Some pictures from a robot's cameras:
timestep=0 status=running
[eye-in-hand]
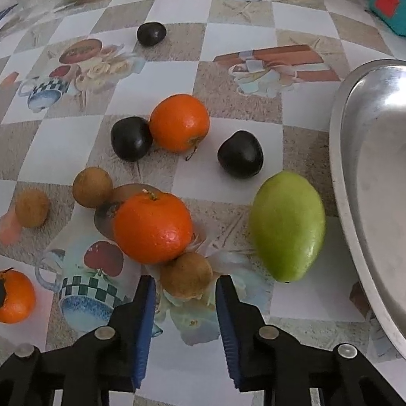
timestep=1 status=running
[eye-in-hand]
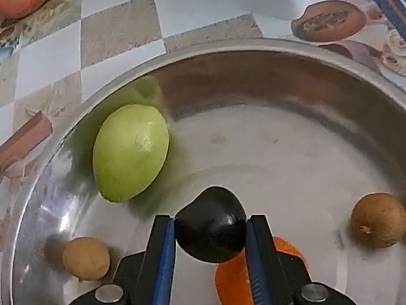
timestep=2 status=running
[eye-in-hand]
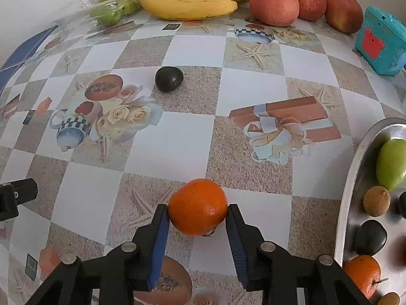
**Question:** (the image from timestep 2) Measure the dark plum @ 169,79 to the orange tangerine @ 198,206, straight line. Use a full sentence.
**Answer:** The straight-line distance between the dark plum @ 169,79 and the orange tangerine @ 198,206 is 4.8 inches.

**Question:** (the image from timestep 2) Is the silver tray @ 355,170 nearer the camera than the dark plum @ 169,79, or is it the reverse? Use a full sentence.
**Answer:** Weighing the silver tray @ 355,170 against the dark plum @ 169,79 for camera distance, the nearer is the silver tray.

